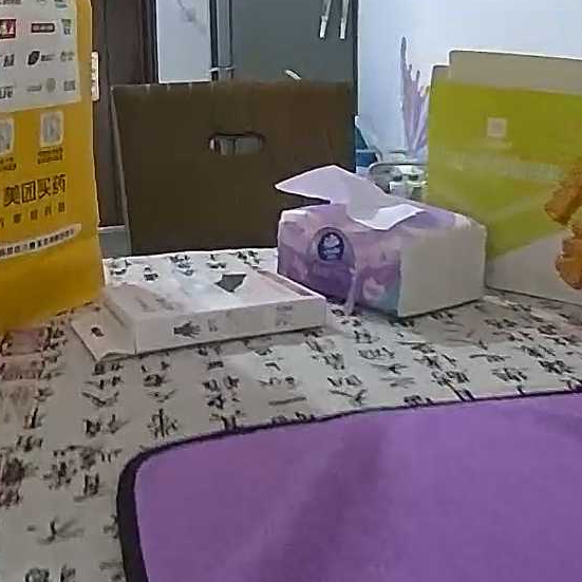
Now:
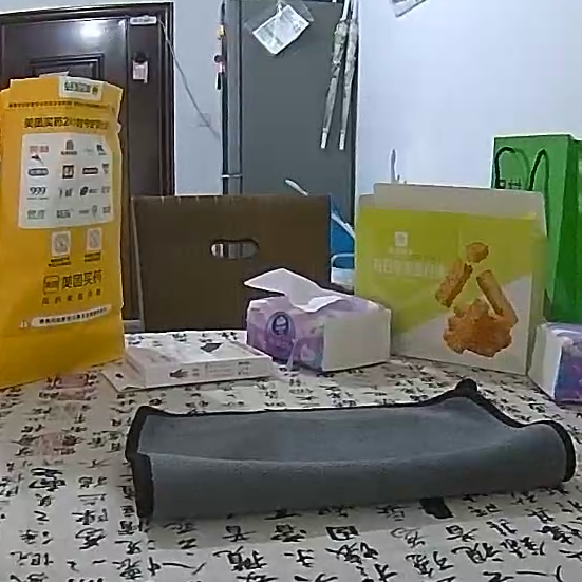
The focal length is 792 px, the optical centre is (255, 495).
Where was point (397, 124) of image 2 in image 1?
[406, 9]
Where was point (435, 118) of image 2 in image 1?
[455, 1]
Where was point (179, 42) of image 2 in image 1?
out of view
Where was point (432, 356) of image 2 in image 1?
[538, 291]
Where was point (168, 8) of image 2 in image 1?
out of view
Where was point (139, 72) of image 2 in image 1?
out of view
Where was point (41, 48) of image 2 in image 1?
out of view
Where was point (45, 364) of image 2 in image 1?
out of view
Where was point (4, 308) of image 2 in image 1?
out of view
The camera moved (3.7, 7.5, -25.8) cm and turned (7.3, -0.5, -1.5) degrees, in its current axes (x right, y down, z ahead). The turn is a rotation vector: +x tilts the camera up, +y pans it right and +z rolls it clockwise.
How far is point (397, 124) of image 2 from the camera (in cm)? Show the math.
Match in image 1: (406, 9)
Lens distortion: too large to triangulate
Depth by eye ~ 265.8 cm
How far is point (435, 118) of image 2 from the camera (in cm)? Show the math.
Match in image 1: (455, 1)
Lens distortion: too large to triangulate
Depth by eye ~ 226.6 cm
